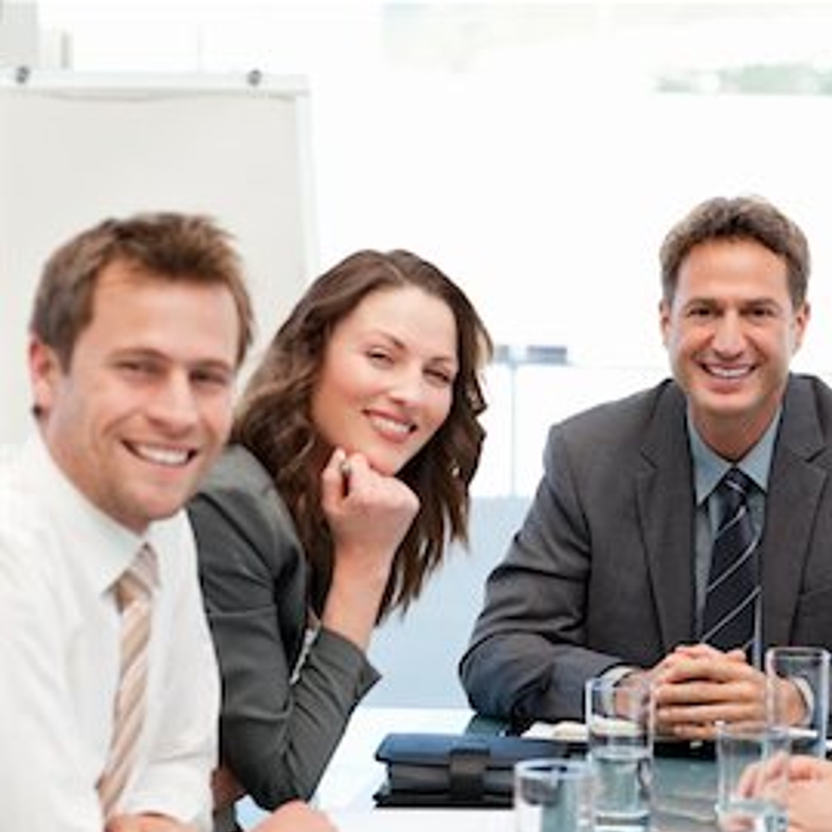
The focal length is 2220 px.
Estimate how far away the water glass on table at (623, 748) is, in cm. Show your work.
Edges: (619, 673), (619, 826)
Actual span ≈ 16.6 cm
Apparent span = 826 − 673 = 153 px
Distance = focal length × actual span / apparent span = 2220 × 16.6 / 153 = 240.9 cm
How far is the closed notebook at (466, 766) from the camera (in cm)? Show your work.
Edges: (375, 751), (582, 753)
Actual span ≈ 24.2 cm
Apparent span = √((582 − 375)² + (753 − 751)²) = 207 px
Distance = focal length × actual span / apparent span = 2220 × 24.2 / 207 = 259.5 cm
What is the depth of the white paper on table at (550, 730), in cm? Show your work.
Edges: (522, 734), (588, 734)
Actual span ≈ 8.7 cm
Apparent span = 588 − 522 = 66 px
Distance = focal length × actual span / apparent span = 2220 × 8.7 / 66 = 292.6 cm
